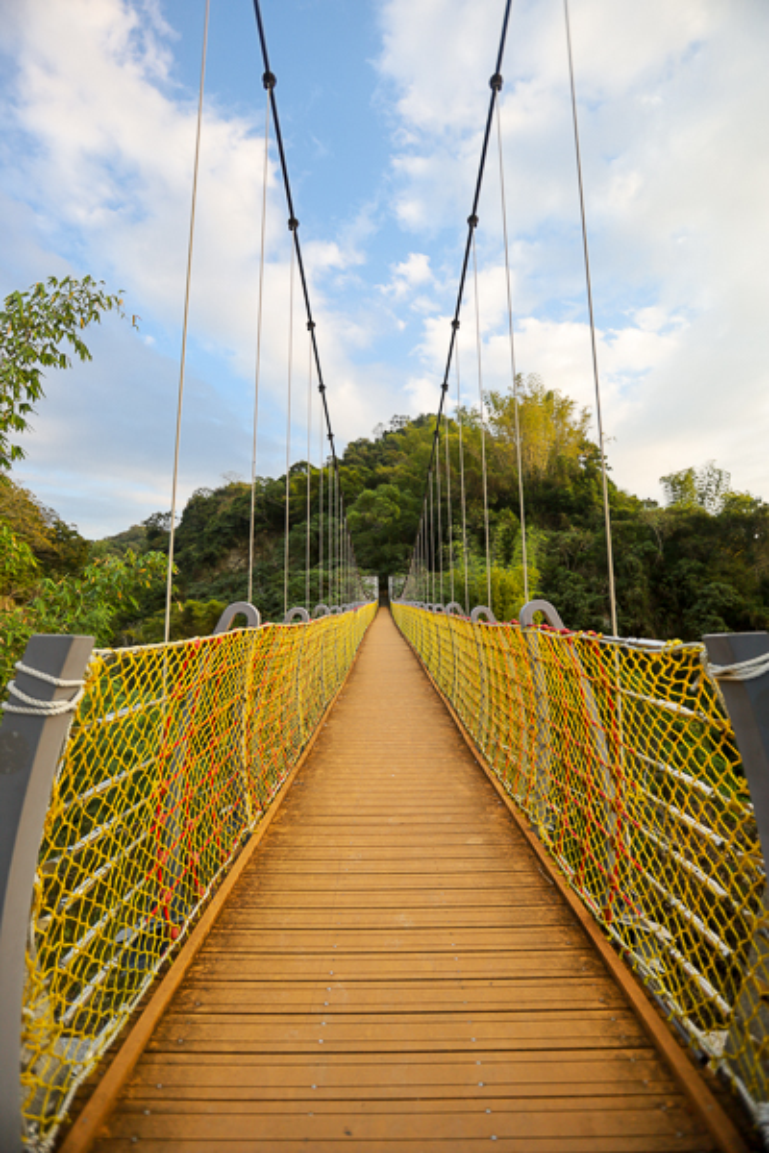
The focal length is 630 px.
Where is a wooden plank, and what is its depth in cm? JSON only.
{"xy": [404, 1125], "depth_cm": 154.4}
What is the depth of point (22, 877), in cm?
136.3
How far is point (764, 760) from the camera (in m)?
1.446
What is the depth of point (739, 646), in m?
1.491
